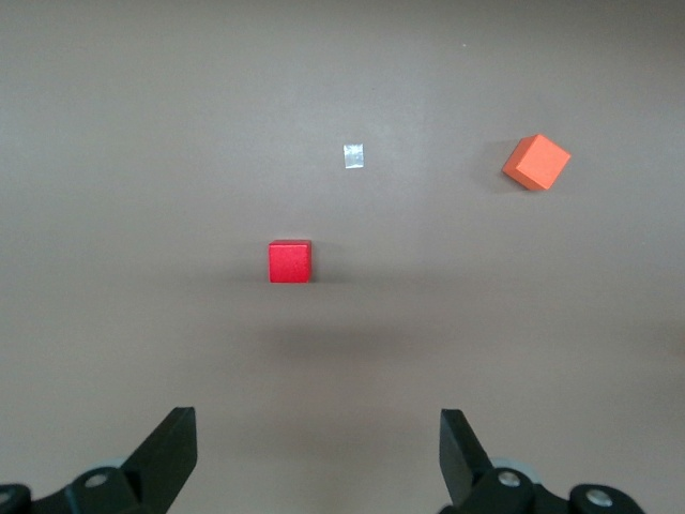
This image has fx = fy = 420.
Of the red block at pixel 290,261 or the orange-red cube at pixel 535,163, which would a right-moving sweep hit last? the orange-red cube
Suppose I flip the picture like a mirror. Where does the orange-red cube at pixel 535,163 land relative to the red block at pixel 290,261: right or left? left
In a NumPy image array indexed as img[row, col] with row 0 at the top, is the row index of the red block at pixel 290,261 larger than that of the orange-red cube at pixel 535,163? yes
